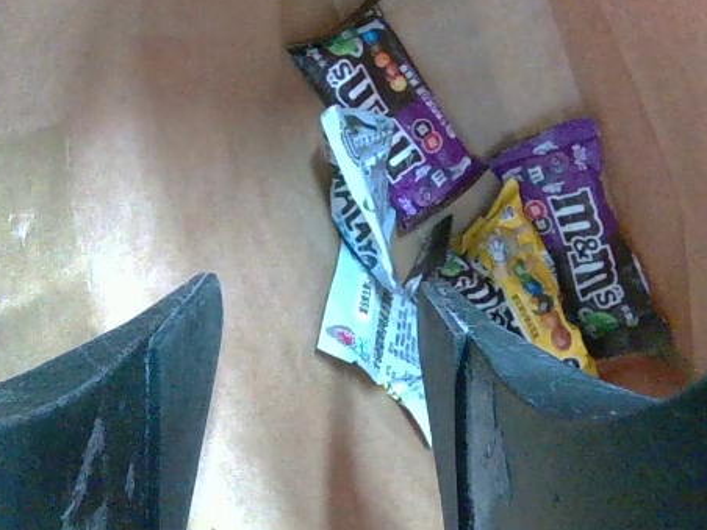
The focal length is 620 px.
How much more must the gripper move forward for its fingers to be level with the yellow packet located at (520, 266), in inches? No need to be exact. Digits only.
4

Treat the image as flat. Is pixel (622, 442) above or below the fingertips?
Below

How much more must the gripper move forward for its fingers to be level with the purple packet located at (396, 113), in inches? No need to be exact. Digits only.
7

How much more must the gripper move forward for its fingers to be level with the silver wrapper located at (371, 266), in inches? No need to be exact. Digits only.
4

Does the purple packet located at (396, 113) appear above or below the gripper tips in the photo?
Above

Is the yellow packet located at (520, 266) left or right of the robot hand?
right

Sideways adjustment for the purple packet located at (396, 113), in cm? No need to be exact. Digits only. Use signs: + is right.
+3

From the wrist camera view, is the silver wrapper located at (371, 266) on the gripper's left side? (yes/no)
No

